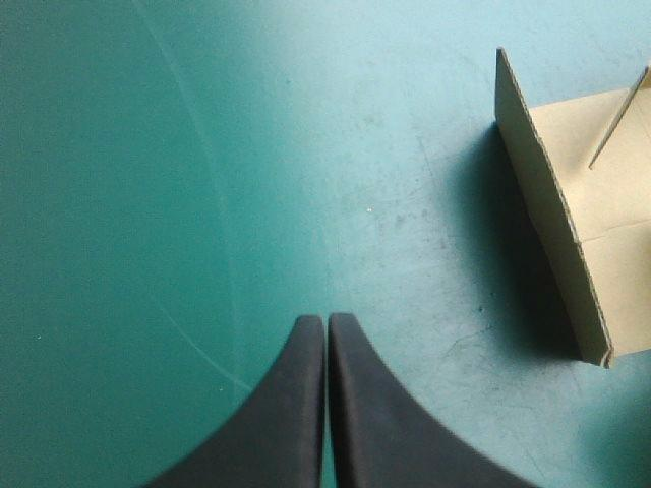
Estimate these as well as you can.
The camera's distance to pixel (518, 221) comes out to 35 centimeters.
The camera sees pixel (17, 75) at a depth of 41 centimeters.
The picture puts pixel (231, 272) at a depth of 35 centimeters.
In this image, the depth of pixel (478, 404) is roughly 32 centimeters.
